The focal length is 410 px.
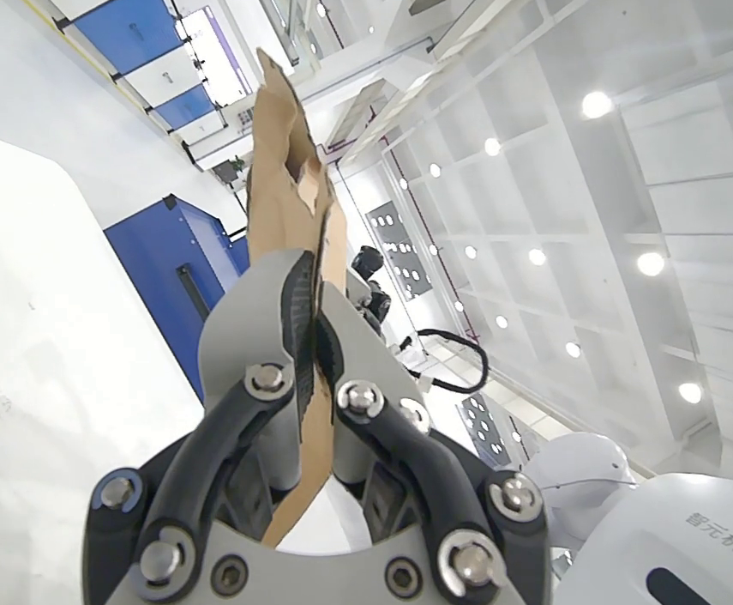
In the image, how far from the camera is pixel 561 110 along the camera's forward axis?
12.728 feet

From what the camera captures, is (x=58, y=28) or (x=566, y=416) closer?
(x=58, y=28)

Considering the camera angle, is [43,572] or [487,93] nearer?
[43,572]

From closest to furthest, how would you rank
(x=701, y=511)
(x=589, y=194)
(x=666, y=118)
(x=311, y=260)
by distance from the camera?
(x=311, y=260)
(x=701, y=511)
(x=666, y=118)
(x=589, y=194)

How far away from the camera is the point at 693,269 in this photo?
357.9 centimetres

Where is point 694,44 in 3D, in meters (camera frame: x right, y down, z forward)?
(2.153, -1.683, 2.716)

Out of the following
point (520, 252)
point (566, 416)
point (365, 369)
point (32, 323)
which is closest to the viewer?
point (365, 369)

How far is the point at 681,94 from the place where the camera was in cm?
296.0

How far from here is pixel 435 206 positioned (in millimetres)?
6858

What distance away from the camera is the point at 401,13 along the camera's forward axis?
452.1 cm

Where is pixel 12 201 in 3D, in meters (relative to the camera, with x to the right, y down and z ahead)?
(-0.434, -0.125, 0.441)

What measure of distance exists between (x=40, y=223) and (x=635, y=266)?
4.666 meters

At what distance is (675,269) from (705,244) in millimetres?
406

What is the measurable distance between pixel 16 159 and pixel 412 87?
5342mm

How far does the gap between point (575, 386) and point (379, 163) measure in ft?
14.774

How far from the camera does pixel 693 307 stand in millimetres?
3752

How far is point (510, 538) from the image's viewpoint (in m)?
0.070

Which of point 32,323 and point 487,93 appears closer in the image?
point 32,323

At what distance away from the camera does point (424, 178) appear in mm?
6696

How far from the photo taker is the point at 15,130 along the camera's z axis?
1808 mm

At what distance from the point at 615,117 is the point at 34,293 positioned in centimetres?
419.4

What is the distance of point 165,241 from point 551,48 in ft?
13.442

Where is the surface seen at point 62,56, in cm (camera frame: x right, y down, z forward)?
(-255.6, -208.8, 302.0)
